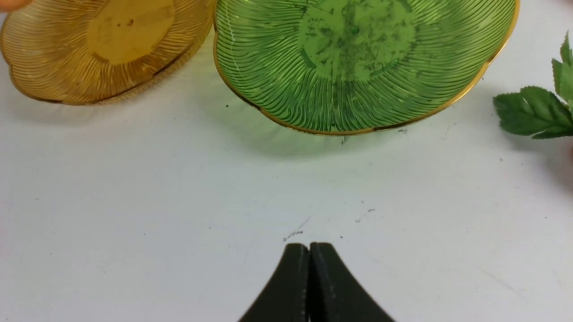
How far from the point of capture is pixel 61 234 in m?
0.367

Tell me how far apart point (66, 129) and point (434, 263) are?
364 millimetres

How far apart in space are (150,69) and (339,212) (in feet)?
0.781

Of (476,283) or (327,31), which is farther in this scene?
(327,31)

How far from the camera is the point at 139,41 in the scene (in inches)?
16.92

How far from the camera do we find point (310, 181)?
0.331m

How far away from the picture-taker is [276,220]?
0.326 metres

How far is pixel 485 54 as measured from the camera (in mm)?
307

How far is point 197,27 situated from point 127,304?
26.3 centimetres

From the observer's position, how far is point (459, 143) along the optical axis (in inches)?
12.41

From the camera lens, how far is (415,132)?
1.071ft

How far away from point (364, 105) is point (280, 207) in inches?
4.32

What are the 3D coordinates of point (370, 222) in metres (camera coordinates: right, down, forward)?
(0.057, 0.041, 0.308)

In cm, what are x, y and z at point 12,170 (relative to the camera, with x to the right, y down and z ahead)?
(-28.1, 0.2, 40.5)

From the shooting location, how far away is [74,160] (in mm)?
393

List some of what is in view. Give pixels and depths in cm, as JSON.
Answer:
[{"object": "green plate", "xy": [358, 57], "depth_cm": 36.1}]

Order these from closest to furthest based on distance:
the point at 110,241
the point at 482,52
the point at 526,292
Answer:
1. the point at 526,292
2. the point at 482,52
3. the point at 110,241

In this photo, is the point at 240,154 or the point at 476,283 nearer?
the point at 476,283
